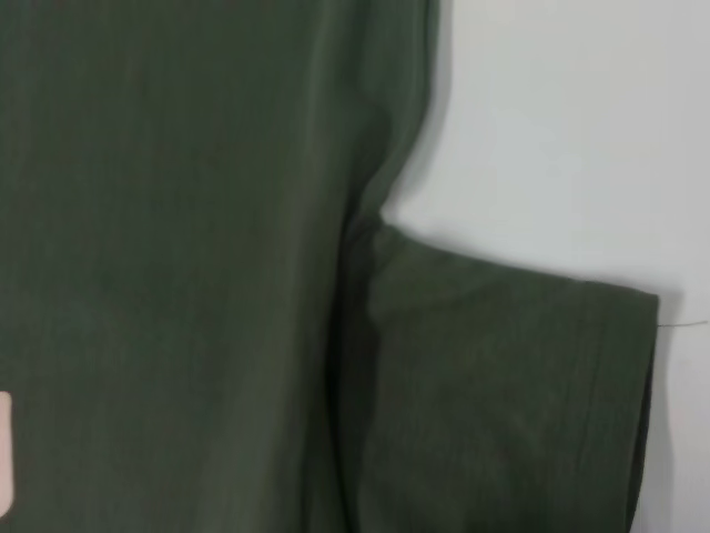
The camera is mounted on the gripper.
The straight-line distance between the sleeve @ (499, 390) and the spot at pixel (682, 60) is 0.121 metres.
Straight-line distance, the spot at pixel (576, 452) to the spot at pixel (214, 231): 0.145 metres.
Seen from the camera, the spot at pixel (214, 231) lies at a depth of 0.250 metres.
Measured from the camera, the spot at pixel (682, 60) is 0.217 metres away.
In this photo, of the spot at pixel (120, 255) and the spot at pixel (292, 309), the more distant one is the spot at pixel (120, 255).
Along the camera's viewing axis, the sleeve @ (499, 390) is 0.203 metres out.
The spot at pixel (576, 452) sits 0.192 metres from the camera.
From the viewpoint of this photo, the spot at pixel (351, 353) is 0.219 metres away.
